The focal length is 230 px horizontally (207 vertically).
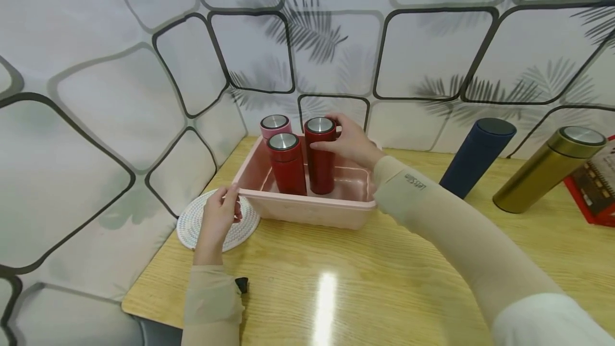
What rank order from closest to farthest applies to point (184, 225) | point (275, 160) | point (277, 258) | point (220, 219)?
point (220, 219), point (275, 160), point (277, 258), point (184, 225)

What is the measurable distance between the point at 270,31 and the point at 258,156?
11.92 inches

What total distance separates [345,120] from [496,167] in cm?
49.4

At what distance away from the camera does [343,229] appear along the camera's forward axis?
510 millimetres

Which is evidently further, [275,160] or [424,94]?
[424,94]

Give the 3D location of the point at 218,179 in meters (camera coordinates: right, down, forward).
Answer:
(-0.247, 0.020, 0.651)

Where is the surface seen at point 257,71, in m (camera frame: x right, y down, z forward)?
(-0.125, -0.285, 0.588)

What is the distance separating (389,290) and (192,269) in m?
0.344

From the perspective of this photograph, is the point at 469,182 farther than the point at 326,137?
Yes

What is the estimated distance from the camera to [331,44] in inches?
19.62

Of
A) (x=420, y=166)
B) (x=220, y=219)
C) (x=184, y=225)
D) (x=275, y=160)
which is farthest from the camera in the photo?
(x=420, y=166)

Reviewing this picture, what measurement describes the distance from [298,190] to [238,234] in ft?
0.566

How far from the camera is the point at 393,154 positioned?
2.241ft

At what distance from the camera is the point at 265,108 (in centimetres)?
67.2

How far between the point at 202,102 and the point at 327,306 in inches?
21.96

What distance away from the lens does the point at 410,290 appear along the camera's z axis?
0.422m

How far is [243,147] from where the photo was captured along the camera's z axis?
74.4 centimetres

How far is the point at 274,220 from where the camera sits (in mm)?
543

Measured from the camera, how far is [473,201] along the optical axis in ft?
1.821

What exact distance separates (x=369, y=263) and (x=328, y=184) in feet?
0.701

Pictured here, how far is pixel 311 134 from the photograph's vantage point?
1.485 feet

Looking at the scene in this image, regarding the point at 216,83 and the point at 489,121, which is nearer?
the point at 489,121

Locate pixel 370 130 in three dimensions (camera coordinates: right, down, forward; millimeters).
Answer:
(183, -133, 655)
